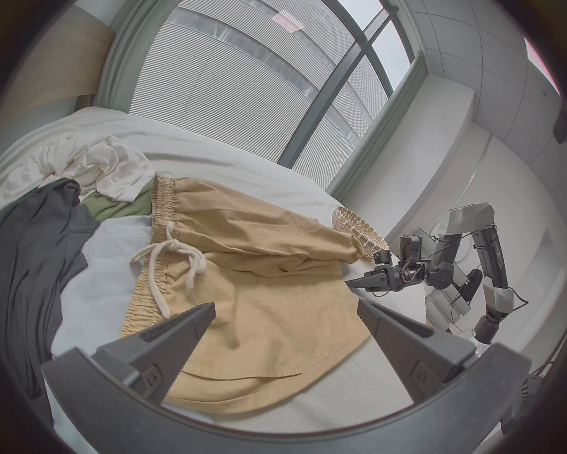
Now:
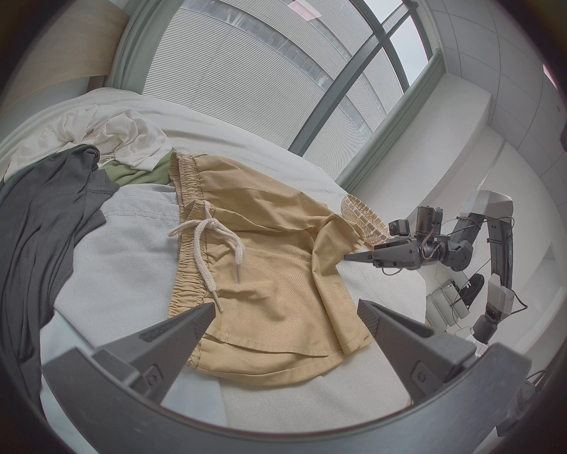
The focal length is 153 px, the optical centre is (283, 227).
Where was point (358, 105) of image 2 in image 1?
[345, 113]
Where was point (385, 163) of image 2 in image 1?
[375, 169]
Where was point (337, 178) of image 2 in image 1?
[327, 188]
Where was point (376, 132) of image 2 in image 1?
[363, 139]
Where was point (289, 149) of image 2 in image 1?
[278, 162]
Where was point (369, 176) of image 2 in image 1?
[359, 183]
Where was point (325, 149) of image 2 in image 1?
[314, 160]
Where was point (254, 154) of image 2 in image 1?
[241, 172]
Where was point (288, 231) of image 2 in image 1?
[271, 254]
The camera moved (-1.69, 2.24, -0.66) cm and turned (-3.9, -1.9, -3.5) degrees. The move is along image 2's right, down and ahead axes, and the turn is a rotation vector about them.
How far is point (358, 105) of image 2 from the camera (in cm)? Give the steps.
In image 1: (345, 113)
Lens distortion: too large to triangulate
Depth by eye ≈ 120.1 cm
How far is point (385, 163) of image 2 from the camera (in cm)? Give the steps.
In image 1: (375, 169)
Lens distortion: too large to triangulate
Depth by eye ≈ 174.2 cm
